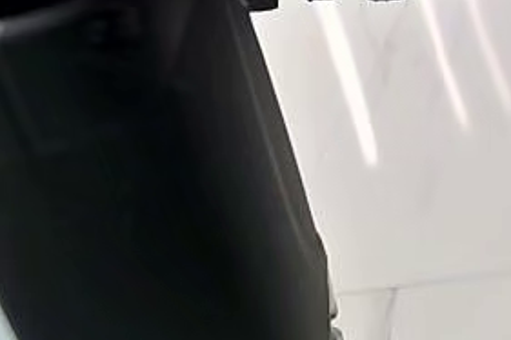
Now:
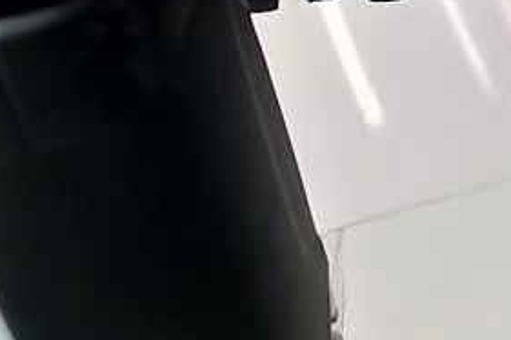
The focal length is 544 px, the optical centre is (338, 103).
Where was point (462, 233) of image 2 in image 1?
[505, 305]
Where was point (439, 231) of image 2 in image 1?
[484, 301]
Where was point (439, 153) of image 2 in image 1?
[492, 239]
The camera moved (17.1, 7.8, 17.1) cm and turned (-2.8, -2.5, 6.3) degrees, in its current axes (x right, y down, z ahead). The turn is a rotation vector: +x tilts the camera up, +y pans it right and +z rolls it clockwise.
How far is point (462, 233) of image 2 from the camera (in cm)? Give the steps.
Same point in image 1: (505, 305)
Lens distortion: small
With the camera's turn undone = (505, 305) rotated by (2.8, 2.5, -6.3) degrees = (548, 257)
Disparity in x = 548 - 462 = 86 px
Pixels from centre = 548 - 338 = 210 px
Depth = (focal length * move right - pixels from centre * move ahead) / disparity = (544 * 17.1 - 210 * 17.1) / 86 = (9302.4 - 3591) / 86 = 5711.4 / 86 = 66.4 cm
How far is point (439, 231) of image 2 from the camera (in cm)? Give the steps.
Same point in image 1: (484, 301)
Lens distortion: small
With the camera's turn undone = (484, 301) rotated by (2.8, 2.5, -6.3) degrees = (527, 256)
Disparity in x = 527 - 439 = 88 px
Pixels from centre = 527 - 338 = 189 px
Depth = (focal length * move right - pixels from centre * move ahead) / disparity = (544 * 17.1 - 189 * 17.1) / 88 = (9302.4 - 3231.9) / 88 = 6070.5 / 88 = 69.0 cm
